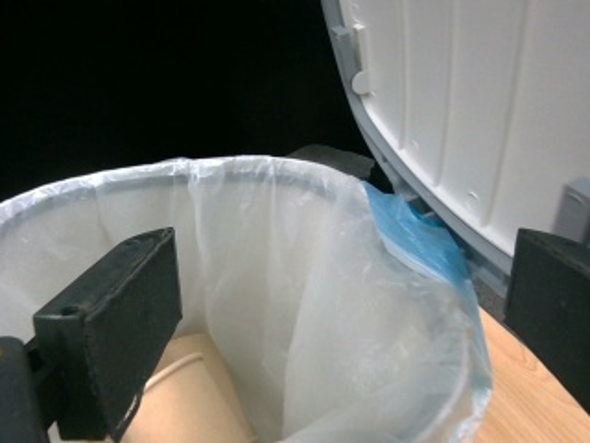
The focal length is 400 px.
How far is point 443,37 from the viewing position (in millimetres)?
141

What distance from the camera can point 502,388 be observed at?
1.284ft

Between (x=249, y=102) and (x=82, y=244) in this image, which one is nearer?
(x=82, y=244)

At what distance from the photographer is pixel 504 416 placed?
0.37 m

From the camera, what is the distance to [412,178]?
0.626ft

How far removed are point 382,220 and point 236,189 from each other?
0.10 m

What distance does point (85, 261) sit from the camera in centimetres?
23.6

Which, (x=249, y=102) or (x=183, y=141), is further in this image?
(x=249, y=102)

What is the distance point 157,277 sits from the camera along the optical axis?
3.26 inches

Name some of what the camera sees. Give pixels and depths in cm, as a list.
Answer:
- liner (334, 277): 20.4 cm

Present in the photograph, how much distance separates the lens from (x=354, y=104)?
0.749ft

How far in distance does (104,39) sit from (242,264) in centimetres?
102.2

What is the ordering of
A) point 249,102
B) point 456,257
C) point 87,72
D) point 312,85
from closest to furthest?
point 456,257, point 87,72, point 249,102, point 312,85

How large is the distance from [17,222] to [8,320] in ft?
0.15

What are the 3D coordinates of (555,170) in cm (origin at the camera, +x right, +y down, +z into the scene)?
(7.5, -1.5, 11.2)

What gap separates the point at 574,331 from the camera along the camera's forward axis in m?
0.07

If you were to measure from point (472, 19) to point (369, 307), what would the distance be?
120 mm

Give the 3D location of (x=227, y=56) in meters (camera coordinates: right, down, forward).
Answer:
(-0.213, -0.527, 1.282)
